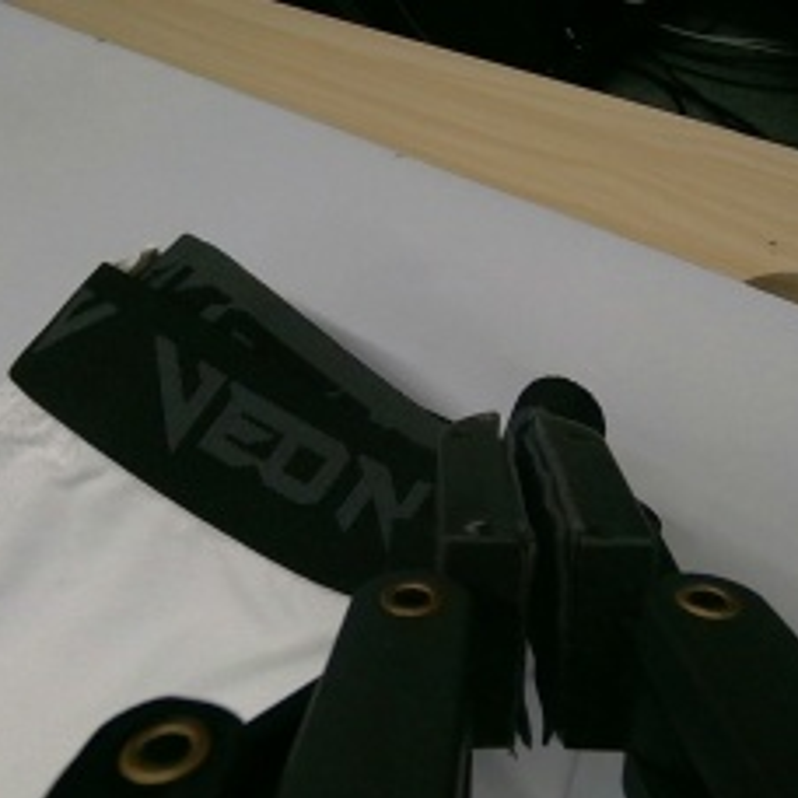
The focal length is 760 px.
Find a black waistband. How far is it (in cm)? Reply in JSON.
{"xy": [183, 369], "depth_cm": 16.8}
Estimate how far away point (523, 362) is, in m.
0.211
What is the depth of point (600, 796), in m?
0.142
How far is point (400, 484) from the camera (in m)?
0.164
